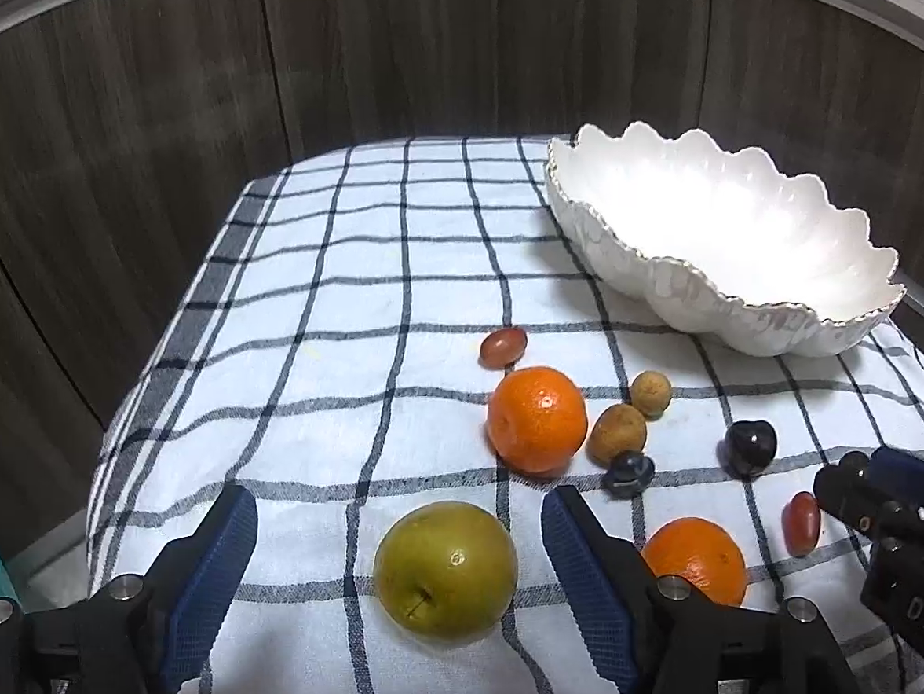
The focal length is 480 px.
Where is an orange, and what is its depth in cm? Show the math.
Location: (537, 411)
Edges: (505, 460), (568, 377)
Size in pixels = √((568 − 505)² + (460 − 377)²) = 104 px
Physical size ≈ 4.2 cm
Depth = focal length × physical size ÷ size in pixels = 480 × 4.2 ÷ 104 = 19.4 cm
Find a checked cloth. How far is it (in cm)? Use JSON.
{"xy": [315, 372], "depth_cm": 25.4}
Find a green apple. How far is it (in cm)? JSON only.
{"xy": [445, 567], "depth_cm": 13.5}
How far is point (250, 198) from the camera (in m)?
0.41
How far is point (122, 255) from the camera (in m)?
0.51
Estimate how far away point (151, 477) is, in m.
0.21
